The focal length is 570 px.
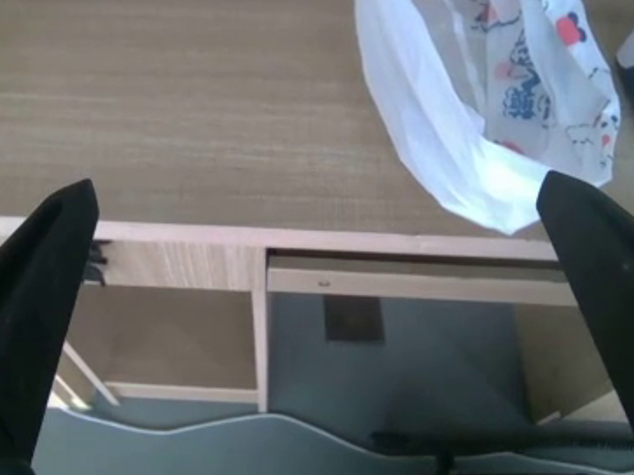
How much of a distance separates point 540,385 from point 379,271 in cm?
65.1

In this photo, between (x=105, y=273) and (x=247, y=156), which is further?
(x=105, y=273)

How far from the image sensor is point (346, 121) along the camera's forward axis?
1.655ft

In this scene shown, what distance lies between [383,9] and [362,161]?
0.390ft

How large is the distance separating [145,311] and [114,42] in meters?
0.578

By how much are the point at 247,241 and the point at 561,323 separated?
0.713 m

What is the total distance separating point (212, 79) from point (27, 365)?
457 millimetres

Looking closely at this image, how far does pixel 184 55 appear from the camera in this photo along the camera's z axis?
529mm

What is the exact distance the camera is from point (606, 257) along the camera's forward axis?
11.0cm

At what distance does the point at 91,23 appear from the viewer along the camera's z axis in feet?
1.777

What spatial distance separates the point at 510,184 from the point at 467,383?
792mm

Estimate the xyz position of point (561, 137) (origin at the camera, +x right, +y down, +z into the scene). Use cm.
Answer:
(18.9, -7.9, 47.2)

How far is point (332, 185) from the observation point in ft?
1.526

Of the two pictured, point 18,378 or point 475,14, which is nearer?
point 18,378

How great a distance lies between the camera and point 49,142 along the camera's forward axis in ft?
1.518

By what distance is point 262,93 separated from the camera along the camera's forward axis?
0.512 metres

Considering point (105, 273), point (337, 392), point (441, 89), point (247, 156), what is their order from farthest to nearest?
point (337, 392), point (105, 273), point (247, 156), point (441, 89)

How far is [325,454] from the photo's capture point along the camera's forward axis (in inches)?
40.15

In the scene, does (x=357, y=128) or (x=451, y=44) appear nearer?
(x=357, y=128)

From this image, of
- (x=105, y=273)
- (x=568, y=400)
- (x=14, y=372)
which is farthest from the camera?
(x=568, y=400)

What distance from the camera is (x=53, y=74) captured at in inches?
19.76

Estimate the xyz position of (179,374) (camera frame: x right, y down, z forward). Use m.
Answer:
(-0.233, 0.229, 0.953)

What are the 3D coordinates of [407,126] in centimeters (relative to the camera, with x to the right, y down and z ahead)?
(6.5, -8.2, 43.4)
